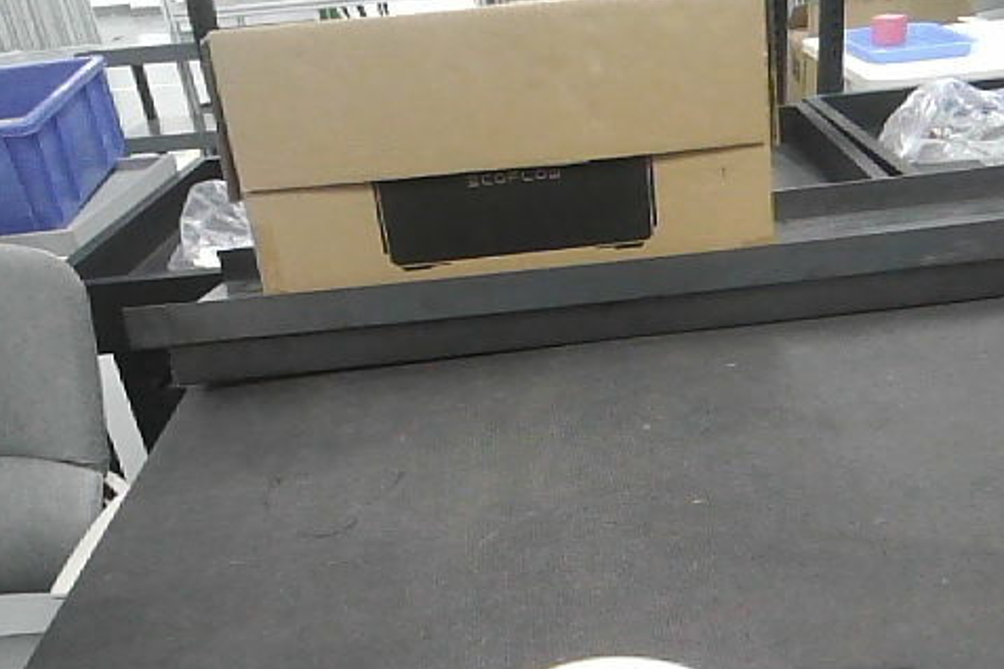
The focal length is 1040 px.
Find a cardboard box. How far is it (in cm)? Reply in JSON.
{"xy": [493, 133], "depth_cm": 87.7}
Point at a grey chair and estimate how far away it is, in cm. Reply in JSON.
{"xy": [17, 402], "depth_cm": 112.3}
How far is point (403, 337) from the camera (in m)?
0.931
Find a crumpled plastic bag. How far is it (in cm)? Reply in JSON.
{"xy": [969, 120], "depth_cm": 167.8}
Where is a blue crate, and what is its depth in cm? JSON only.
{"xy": [26, 133], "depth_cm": 135.9}
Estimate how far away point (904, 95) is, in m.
1.881
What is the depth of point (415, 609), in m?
0.640
